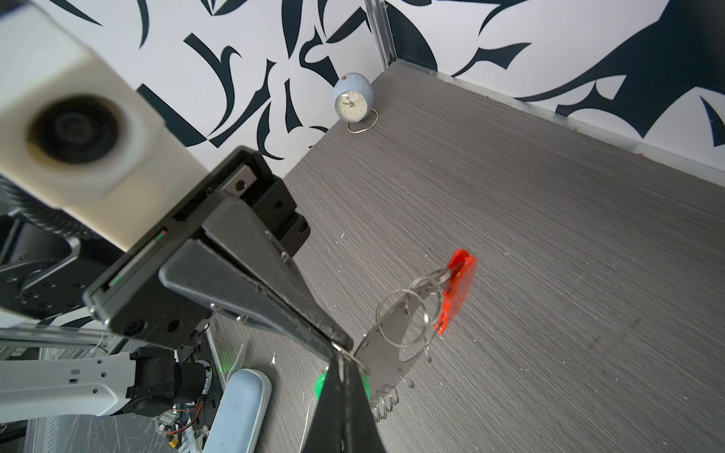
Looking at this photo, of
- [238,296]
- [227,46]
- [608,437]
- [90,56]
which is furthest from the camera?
[227,46]

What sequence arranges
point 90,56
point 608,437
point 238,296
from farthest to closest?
point 608,437, point 238,296, point 90,56

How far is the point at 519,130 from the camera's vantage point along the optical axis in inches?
17.05

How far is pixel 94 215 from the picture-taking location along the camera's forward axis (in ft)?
0.311

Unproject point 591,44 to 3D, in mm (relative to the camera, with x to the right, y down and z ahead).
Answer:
(334, -236, 345)

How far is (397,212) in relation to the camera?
0.467 metres

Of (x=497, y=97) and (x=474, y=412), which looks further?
(x=497, y=97)

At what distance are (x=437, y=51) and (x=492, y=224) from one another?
0.393 meters

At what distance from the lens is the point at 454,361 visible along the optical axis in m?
0.343

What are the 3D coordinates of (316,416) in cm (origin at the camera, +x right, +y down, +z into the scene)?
(-0.8, 4.6, 6.6)

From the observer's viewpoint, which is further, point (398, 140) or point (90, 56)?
point (398, 140)

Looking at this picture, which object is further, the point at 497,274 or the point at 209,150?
the point at 209,150

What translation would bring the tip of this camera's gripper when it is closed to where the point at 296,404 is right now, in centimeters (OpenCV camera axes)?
(-7.8, 21.2, 31.2)

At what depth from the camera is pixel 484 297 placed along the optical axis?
358 millimetres

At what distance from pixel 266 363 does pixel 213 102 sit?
491 mm

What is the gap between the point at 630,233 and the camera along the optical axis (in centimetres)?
32.1

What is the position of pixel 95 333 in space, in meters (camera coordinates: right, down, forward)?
(-0.642, 0.249, 0.648)

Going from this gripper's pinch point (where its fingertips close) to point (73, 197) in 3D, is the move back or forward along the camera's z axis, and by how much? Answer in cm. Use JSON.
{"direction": "back", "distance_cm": 2.2}

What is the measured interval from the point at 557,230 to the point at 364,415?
0.413 meters

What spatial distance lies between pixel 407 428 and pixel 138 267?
365 millimetres

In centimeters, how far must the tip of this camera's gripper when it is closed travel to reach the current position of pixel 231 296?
5.2

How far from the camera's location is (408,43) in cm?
60.4

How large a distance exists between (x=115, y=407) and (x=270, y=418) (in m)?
0.213

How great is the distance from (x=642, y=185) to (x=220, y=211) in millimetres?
501

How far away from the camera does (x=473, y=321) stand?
352 millimetres

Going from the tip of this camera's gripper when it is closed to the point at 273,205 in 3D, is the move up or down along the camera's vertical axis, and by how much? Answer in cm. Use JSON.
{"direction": "up", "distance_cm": 6.4}

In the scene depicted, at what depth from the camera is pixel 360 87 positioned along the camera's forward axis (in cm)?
52.1
